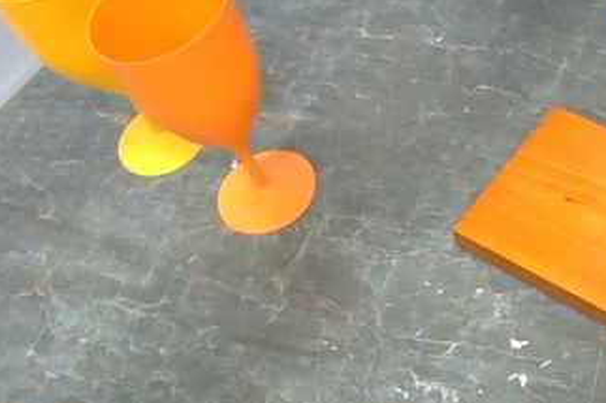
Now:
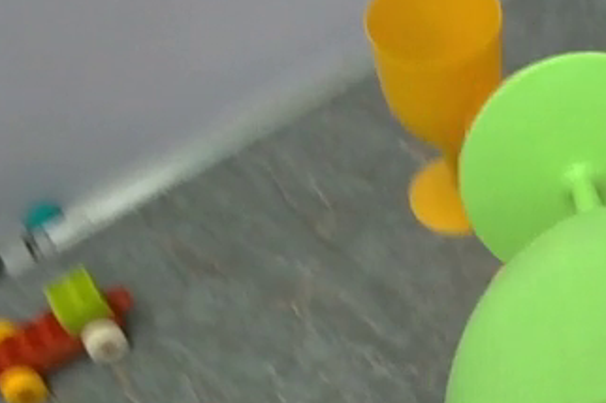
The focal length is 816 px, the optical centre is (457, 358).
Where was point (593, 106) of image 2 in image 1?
out of view
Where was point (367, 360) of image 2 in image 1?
[120, 309]
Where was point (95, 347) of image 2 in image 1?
out of view
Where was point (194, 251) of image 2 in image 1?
out of view
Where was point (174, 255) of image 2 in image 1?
out of view
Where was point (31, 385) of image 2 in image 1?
out of view
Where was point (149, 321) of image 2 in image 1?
out of view
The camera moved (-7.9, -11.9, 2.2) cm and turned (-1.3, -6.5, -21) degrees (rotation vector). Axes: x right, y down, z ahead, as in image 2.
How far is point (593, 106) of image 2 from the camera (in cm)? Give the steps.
Same point in image 1: out of view, so can't triangulate
Depth by eye ≈ 23.7 cm
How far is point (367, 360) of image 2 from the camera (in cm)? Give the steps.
Same point in image 1: (120, 309)
Lens distortion: small
Corrected for the turn = (120, 309) rotated by (1.3, 6.5, 21) degrees = (262, 196)
Shift in y = 196 - 360 = -164 px
Pixels from centre = 196 - 358 = -162 px
Depth = (focal length * move down - pixels from centre * move ahead) / shift = (816 * (-11.9) - (-162) * 2.2) / (-164) = (-9710.4 - (-356.4)) / (-164) = -9354 / (-164) = 57.0 cm
